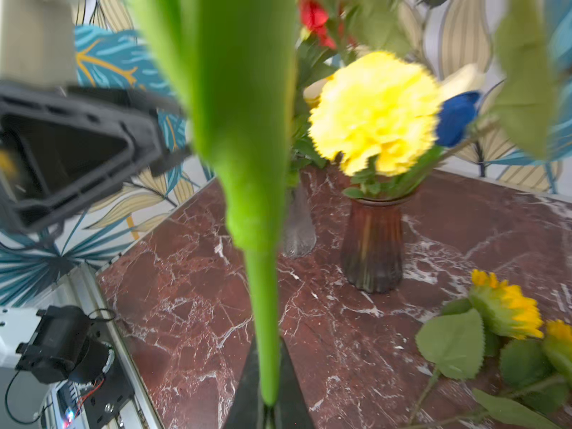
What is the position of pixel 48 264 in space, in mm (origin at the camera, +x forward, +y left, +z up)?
(569, 613, -120)

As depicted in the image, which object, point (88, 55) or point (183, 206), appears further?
point (183, 206)

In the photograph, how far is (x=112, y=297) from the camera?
0.532 metres

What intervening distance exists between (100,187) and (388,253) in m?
0.358

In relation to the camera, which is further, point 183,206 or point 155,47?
point 183,206

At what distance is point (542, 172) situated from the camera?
1.695ft

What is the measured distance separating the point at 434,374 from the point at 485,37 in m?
0.525

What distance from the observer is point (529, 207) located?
1.612 ft

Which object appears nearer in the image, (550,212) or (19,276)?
(550,212)

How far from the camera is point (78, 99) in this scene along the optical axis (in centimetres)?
9.5

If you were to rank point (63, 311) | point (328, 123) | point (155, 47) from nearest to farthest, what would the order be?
point (155, 47) → point (328, 123) → point (63, 311)

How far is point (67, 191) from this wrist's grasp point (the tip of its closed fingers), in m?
0.114

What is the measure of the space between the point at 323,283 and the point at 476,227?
300 millimetres

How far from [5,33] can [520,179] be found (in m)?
0.758

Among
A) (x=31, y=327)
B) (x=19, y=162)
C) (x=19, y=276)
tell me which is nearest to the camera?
(x=19, y=162)

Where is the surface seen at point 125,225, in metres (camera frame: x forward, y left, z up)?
(0.677, 0.479, -0.030)

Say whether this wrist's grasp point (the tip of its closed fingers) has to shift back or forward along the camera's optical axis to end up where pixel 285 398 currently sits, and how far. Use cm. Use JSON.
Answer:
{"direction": "back", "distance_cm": 3.0}

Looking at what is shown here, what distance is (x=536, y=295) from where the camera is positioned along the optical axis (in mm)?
395

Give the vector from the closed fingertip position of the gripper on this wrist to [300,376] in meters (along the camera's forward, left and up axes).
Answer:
(0.277, -0.027, -0.180)

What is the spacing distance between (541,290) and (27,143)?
1.960 feet

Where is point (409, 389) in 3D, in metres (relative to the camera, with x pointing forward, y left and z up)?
(0.345, -0.165, -0.221)

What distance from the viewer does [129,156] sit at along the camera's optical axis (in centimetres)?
10.6

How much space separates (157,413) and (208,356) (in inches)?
4.05

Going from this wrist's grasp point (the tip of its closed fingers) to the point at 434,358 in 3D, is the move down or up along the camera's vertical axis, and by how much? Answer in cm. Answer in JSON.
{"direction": "down", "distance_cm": 13.0}

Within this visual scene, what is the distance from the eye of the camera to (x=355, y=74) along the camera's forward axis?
0.159 metres

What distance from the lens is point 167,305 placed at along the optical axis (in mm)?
493

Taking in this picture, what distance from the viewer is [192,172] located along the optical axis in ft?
2.545
